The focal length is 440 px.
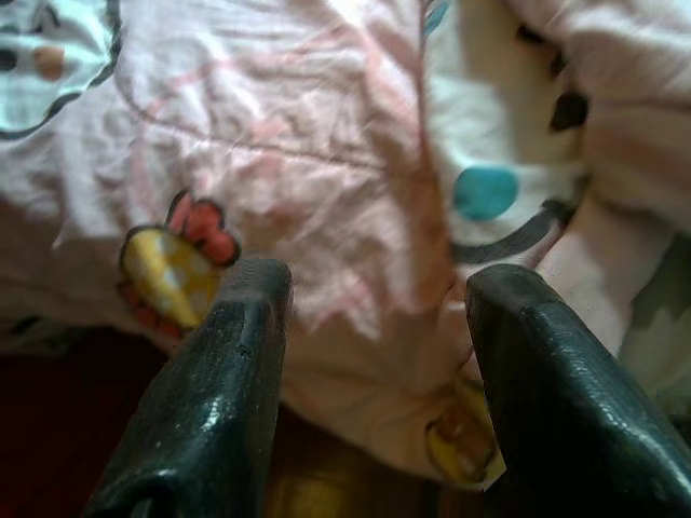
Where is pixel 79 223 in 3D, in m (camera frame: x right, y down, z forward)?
(-0.169, -0.022, 0.274)

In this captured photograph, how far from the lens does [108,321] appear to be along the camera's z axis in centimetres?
32.4

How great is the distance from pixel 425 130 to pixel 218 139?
0.423ft

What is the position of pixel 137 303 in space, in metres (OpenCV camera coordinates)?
(-0.138, 0.031, 0.287)

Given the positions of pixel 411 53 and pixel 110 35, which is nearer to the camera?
pixel 411 53

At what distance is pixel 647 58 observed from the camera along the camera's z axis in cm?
15.2

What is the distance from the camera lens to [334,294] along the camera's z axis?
0.771 feet

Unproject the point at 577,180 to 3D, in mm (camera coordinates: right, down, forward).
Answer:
(97, -32, 179)

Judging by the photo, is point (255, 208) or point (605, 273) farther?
point (255, 208)

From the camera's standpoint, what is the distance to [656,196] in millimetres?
165

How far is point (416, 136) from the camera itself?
220 mm

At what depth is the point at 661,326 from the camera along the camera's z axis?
204mm

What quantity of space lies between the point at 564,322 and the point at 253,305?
0.05m

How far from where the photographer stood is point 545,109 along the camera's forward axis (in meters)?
0.19

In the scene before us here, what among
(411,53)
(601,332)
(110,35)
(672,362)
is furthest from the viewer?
(110,35)

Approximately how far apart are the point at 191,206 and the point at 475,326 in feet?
0.69

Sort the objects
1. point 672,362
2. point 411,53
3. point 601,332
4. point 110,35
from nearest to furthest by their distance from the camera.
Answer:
1. point 601,332
2. point 672,362
3. point 411,53
4. point 110,35

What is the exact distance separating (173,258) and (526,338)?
0.24 meters

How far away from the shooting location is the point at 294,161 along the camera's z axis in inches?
9.74

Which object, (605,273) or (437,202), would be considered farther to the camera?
(437,202)

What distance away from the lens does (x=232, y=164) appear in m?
0.26

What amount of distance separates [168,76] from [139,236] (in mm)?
116

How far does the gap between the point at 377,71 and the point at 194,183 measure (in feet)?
0.42
